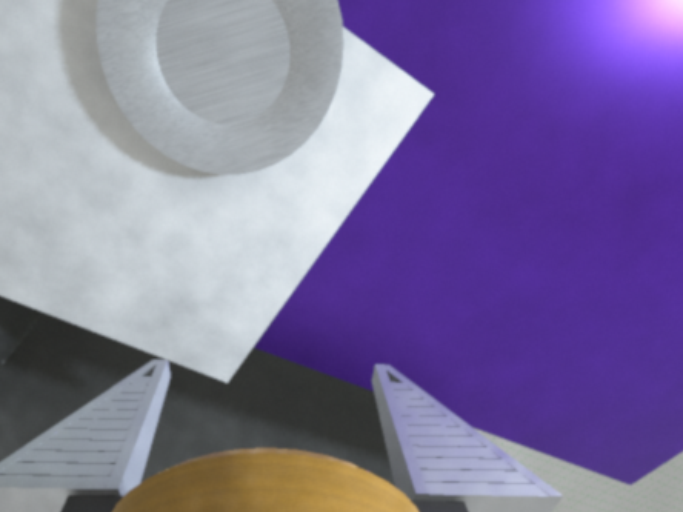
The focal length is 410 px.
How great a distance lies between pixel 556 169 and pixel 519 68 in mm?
95

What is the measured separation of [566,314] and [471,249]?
0.472 feet

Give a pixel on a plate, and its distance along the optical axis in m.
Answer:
(219, 36), 0.278 m

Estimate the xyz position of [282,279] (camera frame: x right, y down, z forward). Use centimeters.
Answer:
(-5.9, 2.3, 38.2)

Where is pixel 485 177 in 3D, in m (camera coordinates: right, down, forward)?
(0.118, -0.065, 0.370)

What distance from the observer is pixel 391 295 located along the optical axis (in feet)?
1.36

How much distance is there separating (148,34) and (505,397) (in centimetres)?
51.9

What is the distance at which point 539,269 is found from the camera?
0.43 m

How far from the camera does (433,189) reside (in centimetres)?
36.7

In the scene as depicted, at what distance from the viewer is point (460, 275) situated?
0.42m

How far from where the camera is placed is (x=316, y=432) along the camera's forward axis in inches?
29.48

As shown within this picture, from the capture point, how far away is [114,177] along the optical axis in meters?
0.31

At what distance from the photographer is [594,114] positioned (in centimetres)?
36.1

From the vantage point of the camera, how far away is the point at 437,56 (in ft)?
1.04
